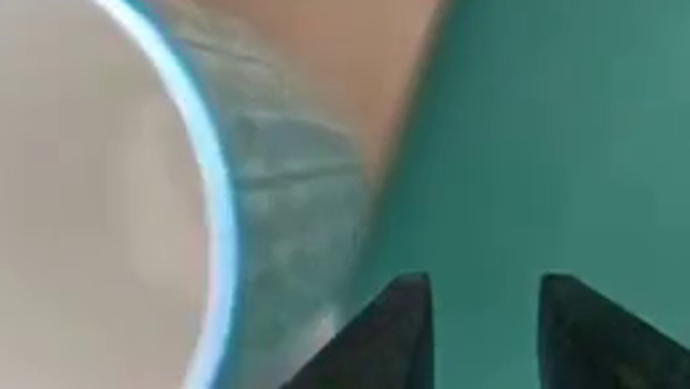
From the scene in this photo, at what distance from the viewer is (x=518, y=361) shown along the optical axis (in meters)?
0.238

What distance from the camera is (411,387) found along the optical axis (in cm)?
7.7

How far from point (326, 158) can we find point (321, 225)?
0.044 ft

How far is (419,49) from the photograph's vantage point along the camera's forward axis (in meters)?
0.193

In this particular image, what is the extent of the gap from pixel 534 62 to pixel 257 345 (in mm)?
132

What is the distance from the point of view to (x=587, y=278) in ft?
0.757

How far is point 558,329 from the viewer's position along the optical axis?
0.294ft

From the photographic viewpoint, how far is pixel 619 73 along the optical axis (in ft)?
0.736

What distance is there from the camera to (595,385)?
0.078m

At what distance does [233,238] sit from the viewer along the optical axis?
0.382 ft

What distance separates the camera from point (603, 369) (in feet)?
0.253

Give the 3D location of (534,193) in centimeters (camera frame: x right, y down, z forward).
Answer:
(5.2, 0.0, 23.3)

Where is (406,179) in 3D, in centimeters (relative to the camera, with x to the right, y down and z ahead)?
(1.8, -0.4, 24.2)

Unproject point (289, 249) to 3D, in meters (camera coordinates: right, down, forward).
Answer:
(-0.009, 0.009, 0.143)
